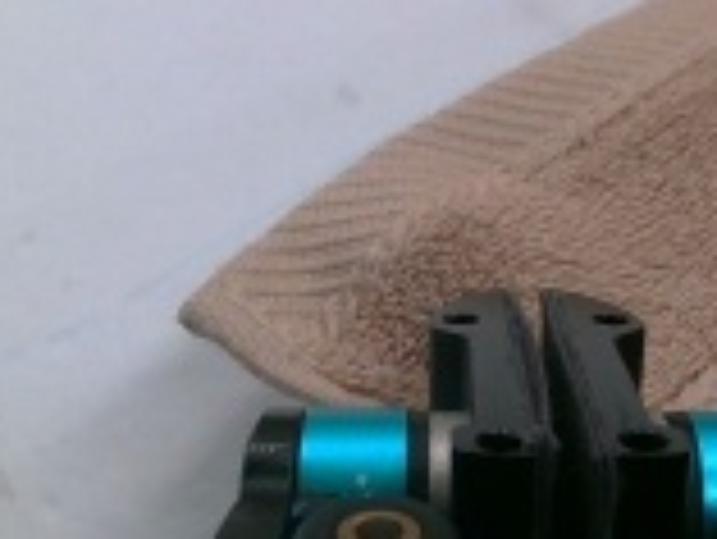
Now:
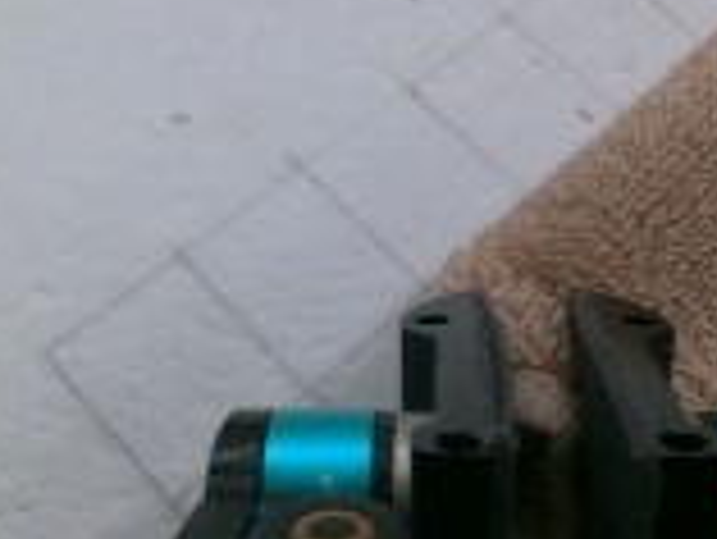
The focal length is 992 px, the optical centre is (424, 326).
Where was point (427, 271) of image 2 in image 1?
out of view
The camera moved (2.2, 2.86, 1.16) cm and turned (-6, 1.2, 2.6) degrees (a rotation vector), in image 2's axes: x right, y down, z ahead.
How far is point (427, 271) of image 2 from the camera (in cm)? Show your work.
In image 1: out of view, so can't triangulate
Depth by eye ≈ 12.0 cm
